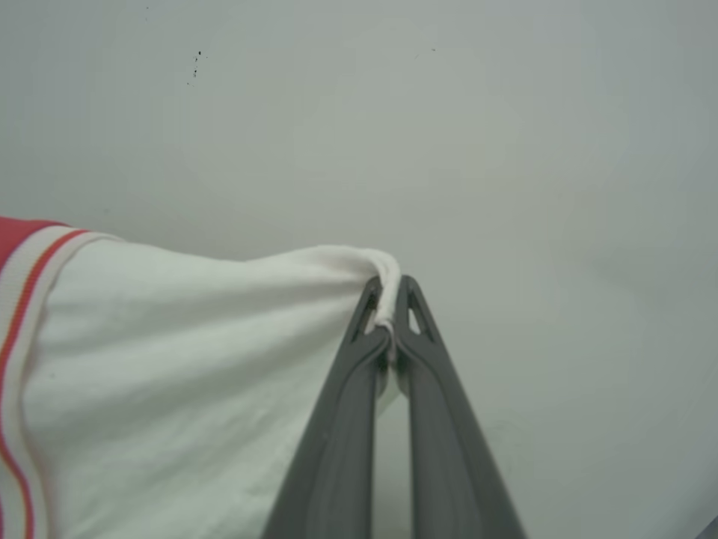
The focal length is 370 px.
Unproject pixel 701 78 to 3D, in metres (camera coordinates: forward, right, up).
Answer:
(0.427, 0.451, 0.253)

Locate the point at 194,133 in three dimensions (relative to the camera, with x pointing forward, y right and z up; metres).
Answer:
(0.537, -0.236, 0.195)

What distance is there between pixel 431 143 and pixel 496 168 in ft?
0.340

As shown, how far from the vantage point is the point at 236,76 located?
1.675ft

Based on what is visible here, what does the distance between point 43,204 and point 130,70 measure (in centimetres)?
25.3

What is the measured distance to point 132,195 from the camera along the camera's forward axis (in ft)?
1.861

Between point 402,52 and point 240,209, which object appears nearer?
point 402,52

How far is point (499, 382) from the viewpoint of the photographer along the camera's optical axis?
0.501 meters

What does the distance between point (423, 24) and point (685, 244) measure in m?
0.467

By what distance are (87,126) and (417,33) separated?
0.489 meters

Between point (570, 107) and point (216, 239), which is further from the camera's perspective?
point (216, 239)

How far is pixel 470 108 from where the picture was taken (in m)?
0.502

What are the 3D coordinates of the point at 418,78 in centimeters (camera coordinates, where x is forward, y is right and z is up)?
(49.7, 8.3, 26.5)

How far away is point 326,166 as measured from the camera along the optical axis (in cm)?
53.9

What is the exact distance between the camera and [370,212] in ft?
1.818

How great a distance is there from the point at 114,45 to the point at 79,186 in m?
0.211

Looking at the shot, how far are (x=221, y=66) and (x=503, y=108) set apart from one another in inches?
15.61

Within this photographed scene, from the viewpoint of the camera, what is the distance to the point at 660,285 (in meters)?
0.461

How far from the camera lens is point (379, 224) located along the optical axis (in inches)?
21.99

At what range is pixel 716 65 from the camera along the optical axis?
410 millimetres
